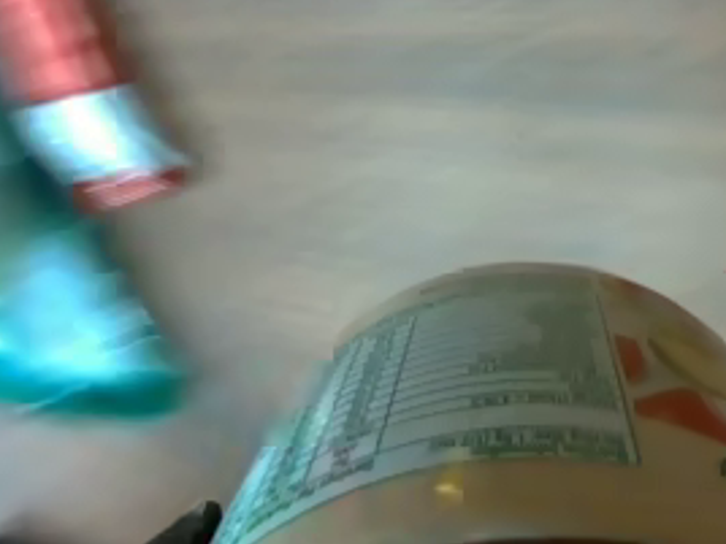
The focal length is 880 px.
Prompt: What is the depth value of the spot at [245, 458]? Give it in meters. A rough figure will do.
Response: about 0.32 metres

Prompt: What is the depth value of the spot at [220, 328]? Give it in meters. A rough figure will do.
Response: about 0.28 metres

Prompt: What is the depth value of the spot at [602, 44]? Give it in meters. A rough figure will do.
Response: about 0.15 metres

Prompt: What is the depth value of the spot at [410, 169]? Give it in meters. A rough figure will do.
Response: about 0.19 metres

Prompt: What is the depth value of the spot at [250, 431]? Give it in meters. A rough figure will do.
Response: about 0.31 metres

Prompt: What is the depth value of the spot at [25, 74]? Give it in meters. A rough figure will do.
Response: about 0.24 metres

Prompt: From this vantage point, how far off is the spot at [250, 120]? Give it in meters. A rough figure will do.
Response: about 0.22 metres

